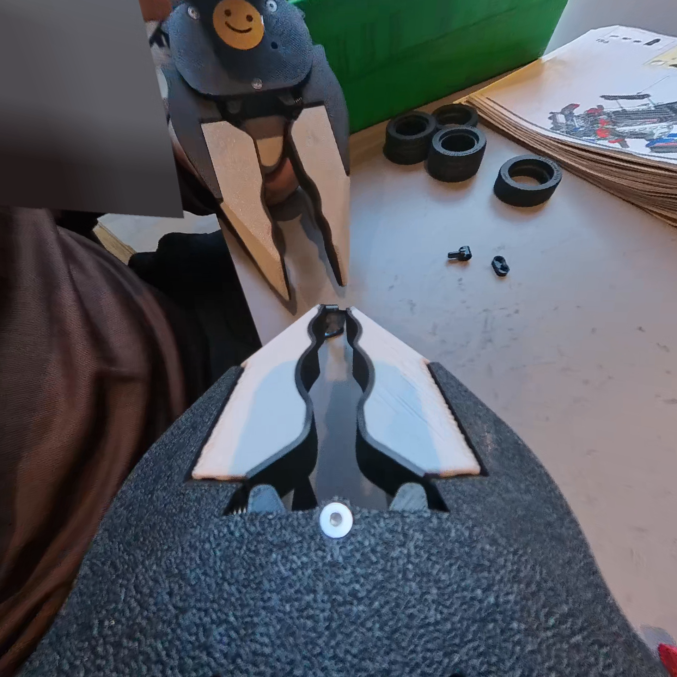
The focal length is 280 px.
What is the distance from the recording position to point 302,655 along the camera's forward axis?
0.04 metres

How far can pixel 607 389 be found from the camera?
0.509 ft

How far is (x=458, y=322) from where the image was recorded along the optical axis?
0.18 metres

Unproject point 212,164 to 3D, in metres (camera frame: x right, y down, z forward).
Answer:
(-0.068, -0.094, 0.153)

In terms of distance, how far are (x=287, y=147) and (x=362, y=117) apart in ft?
0.53

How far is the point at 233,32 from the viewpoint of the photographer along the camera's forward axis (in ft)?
0.49

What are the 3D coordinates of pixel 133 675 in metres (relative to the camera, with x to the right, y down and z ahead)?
(-0.026, 0.043, 0.036)

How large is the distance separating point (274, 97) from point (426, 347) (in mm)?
170

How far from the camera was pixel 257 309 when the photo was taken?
0.21 metres

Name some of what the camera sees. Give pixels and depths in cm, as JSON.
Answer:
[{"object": "central screw", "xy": [336, 519], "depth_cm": 5.6}]

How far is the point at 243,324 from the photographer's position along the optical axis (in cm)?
32.6

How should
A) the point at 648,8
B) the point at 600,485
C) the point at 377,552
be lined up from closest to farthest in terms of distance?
the point at 377,552, the point at 600,485, the point at 648,8

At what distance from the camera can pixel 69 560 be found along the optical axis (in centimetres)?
17.3

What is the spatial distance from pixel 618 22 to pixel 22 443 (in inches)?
25.80

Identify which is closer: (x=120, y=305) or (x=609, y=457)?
(x=609, y=457)

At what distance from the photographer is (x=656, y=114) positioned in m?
0.21

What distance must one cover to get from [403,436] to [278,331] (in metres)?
0.14

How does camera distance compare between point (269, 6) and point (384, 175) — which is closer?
point (269, 6)
